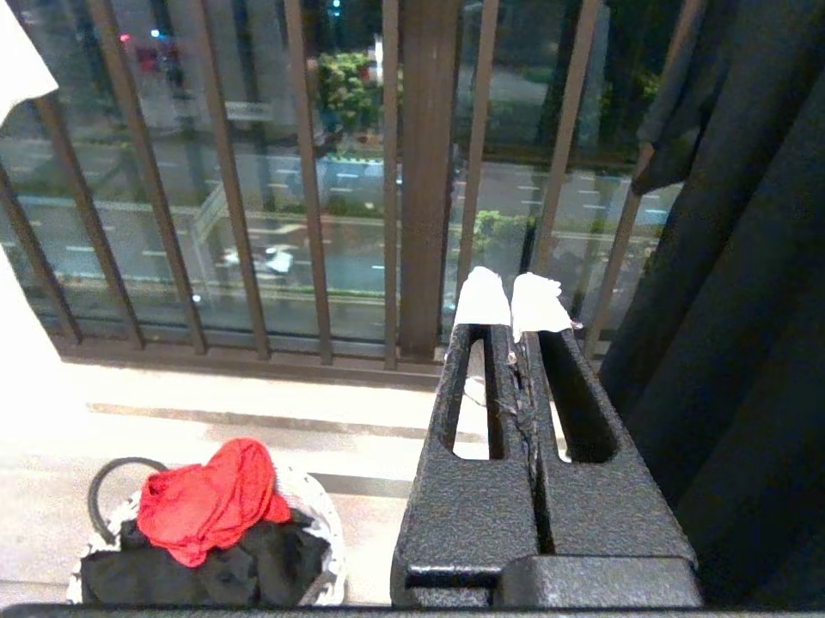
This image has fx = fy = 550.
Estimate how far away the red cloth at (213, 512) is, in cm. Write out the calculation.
Real span ≈ 14.0 cm
Opposite edges: (192, 465), (228, 546)
Span in pixels = sqrt((228 - 192)^2 + (546 - 465)^2) = 89 px
Depth = focal length * real span / span in pixels = 550 * 14.0 / 89 = 86.5 cm
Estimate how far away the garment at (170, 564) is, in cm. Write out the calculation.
Real span ≈ 34.3 cm
Opposite edges: (80, 567), (323, 560)
Span in pixels = sqrt((323 - 80)^2 + (567 - 560)^2) = 243 px
Depth = focal length * real span / span in pixels = 550 * 34.3 / 243 = 77.6 cm
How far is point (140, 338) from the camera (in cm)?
117.2
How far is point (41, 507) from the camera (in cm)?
116.2
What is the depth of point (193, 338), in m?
1.163
